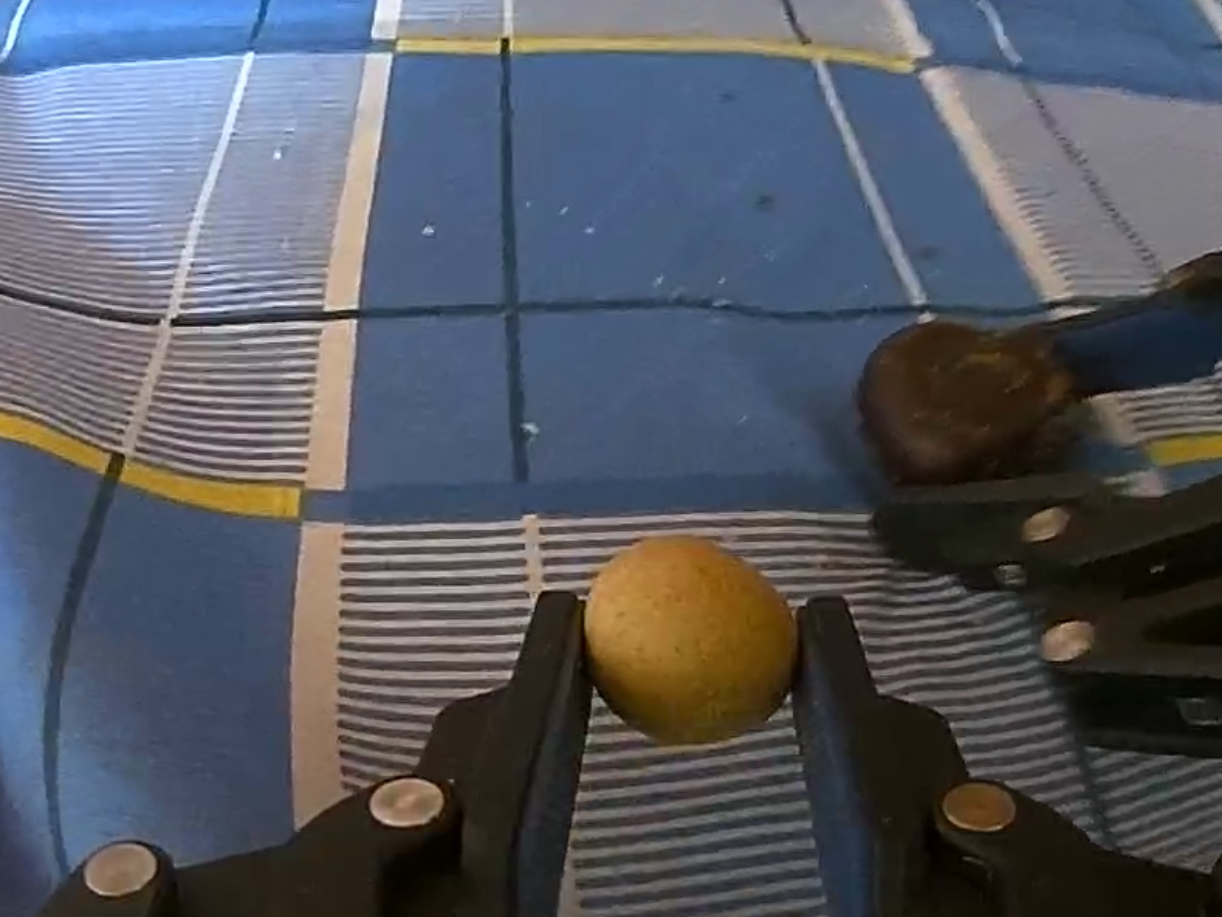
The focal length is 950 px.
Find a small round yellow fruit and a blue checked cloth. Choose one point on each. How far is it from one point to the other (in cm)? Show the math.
Small round yellow fruit: pixel (689, 637), depth: about 10.4 cm
Blue checked cloth: pixel (353, 233), depth: about 21.1 cm
Offset in the image plane: about 10.0 cm
Depth offset = 21.1 - 10.4 = 10.7 cm
Distance = sqrt(offset in the image plane^2 + depth offset^2) = sqrt(10.0^2 + 10.7^2) = 14.6 cm
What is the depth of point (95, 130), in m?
0.22
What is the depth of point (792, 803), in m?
0.14
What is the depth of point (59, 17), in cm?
24.9
